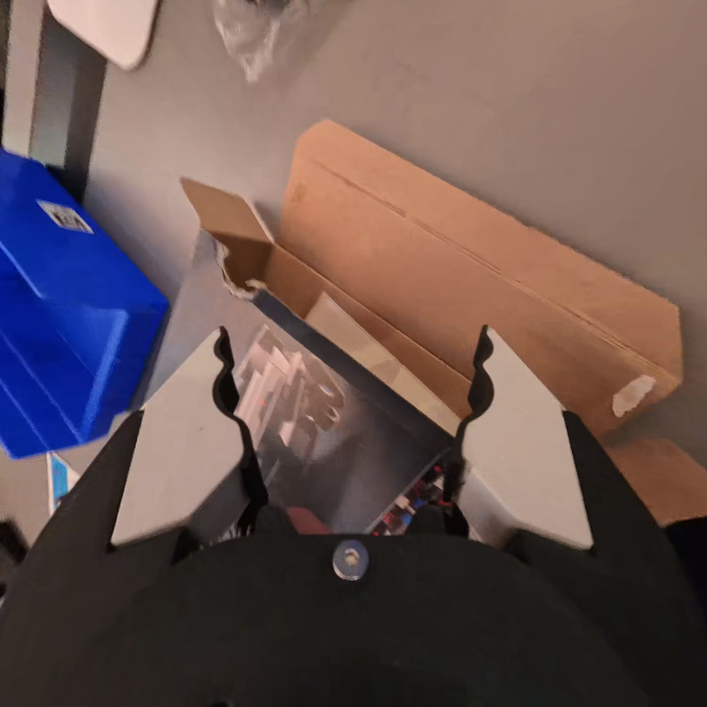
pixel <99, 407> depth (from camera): 12.4 in
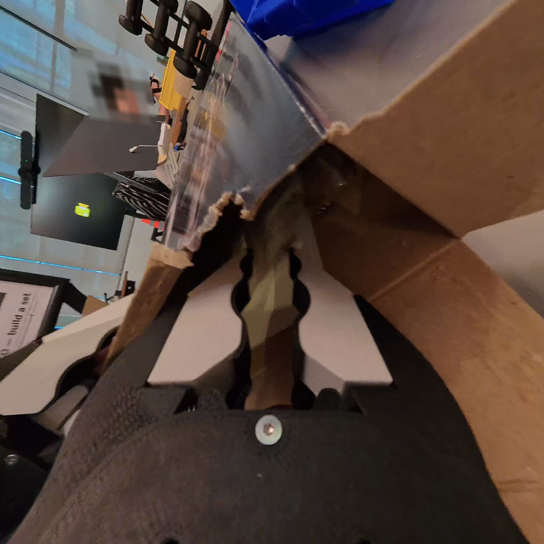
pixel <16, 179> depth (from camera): 147.6 in
